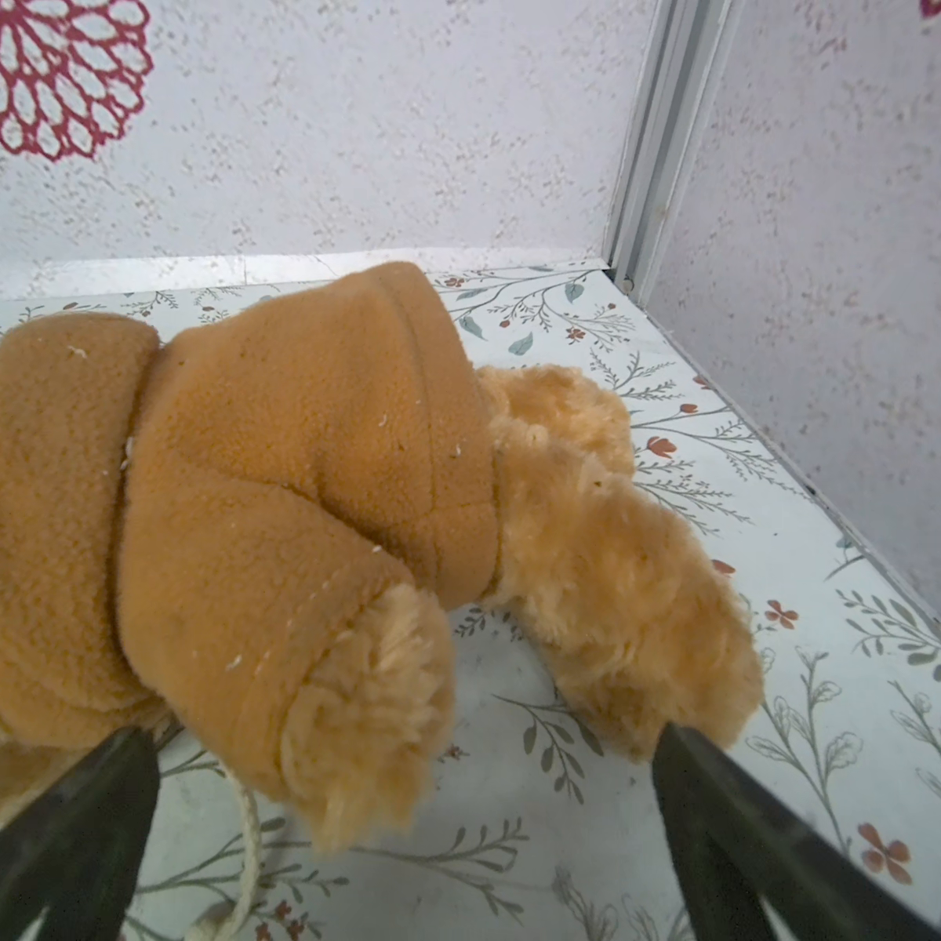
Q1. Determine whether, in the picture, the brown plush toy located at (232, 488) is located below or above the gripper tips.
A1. above

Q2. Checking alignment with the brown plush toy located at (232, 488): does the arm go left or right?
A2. left

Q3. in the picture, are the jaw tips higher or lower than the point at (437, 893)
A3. higher

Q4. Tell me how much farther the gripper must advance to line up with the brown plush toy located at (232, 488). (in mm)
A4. ~38 mm

